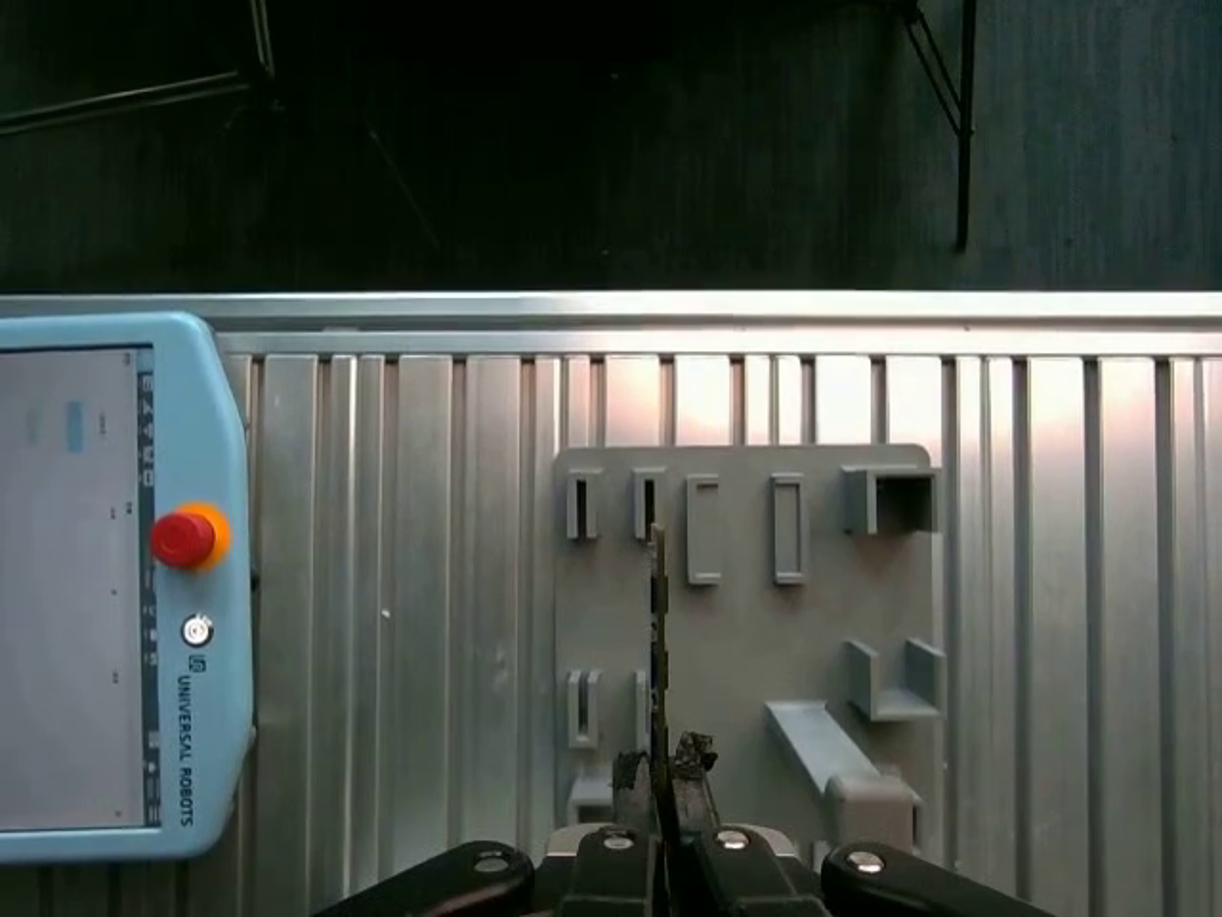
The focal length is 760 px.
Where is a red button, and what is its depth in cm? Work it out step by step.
Location: (184, 535)
Edges: (183, 512), (183, 566)
Size in the image = 566 - 512 = 54 px
Actual size ≈ 2.7 cm
Depth = focal length * actual size / size in the image = 760 * 2.7 / 54 = 38.0 cm
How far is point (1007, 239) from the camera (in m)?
1.243
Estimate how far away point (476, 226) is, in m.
1.273
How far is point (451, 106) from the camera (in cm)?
128.2
